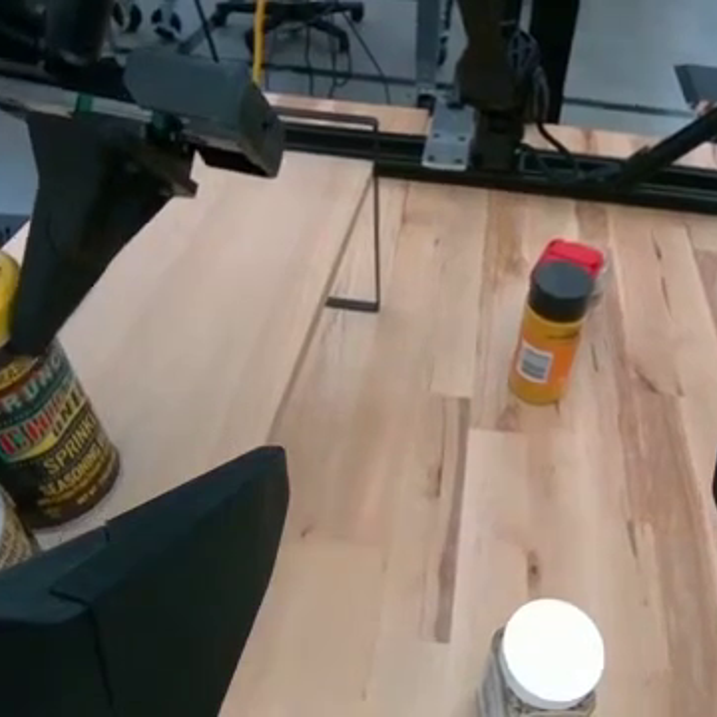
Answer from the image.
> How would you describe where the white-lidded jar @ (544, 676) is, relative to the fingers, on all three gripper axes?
right: 0.030 m; down: 0.163 m; forward: 0.116 m
